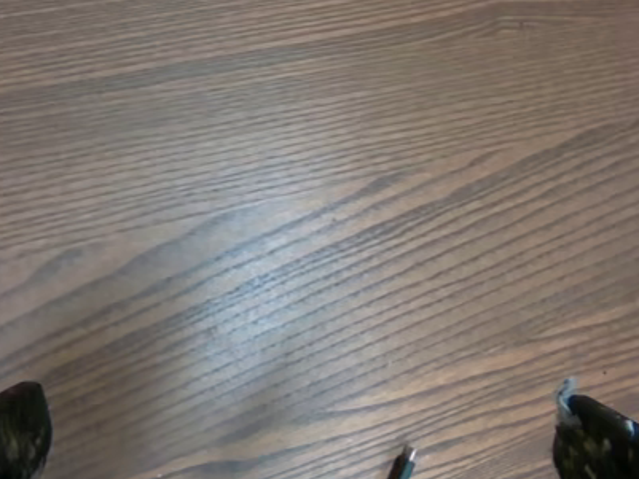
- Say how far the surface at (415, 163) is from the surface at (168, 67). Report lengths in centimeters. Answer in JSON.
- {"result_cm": 15.9}
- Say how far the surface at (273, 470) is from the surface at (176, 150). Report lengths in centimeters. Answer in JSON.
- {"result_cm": 18.2}
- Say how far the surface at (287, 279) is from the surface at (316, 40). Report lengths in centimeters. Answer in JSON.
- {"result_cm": 15.1}
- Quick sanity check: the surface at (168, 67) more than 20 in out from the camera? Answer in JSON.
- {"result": false}
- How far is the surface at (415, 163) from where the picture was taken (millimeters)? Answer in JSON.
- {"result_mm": 324}
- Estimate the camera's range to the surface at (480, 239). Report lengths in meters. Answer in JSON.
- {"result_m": 0.326}
